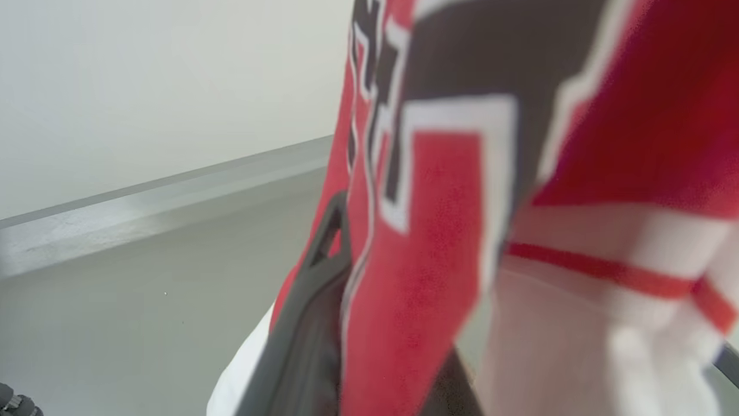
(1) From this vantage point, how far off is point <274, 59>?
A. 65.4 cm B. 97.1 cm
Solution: A
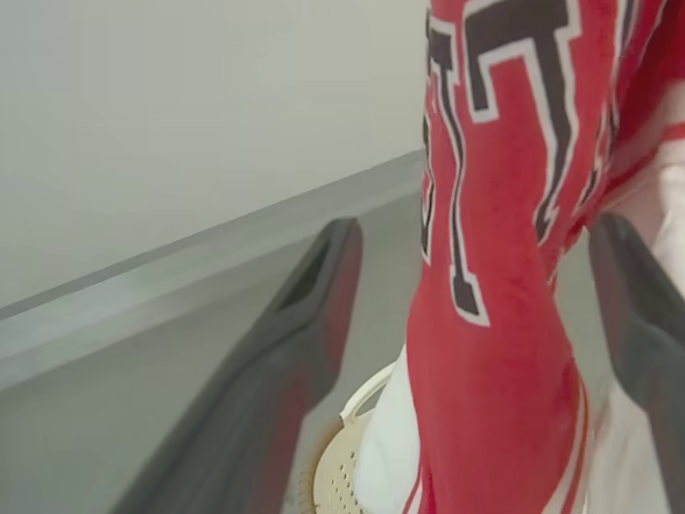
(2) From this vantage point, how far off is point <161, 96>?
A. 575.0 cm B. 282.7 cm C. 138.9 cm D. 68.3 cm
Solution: D
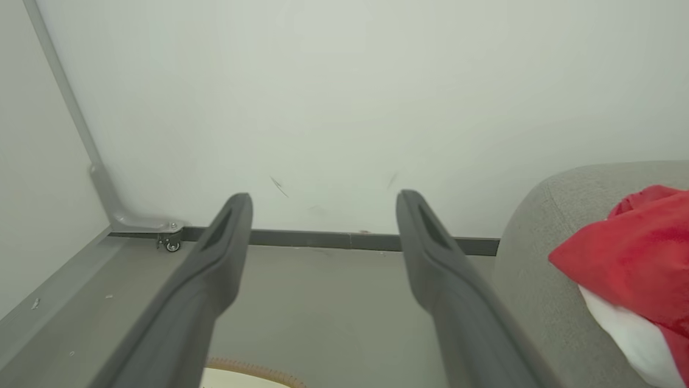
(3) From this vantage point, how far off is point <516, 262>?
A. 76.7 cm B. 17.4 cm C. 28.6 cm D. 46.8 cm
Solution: D
